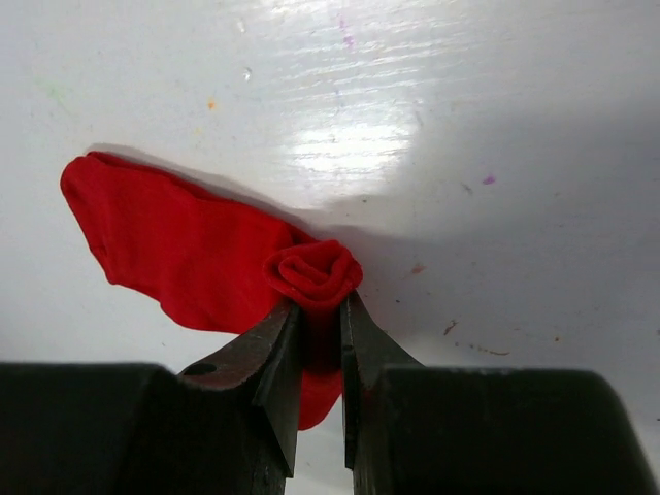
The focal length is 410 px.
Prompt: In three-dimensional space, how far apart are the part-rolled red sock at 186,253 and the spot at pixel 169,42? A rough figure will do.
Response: 0.09 m

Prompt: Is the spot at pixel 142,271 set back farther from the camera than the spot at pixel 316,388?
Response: Yes

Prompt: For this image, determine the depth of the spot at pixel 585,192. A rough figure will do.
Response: 0.10 m

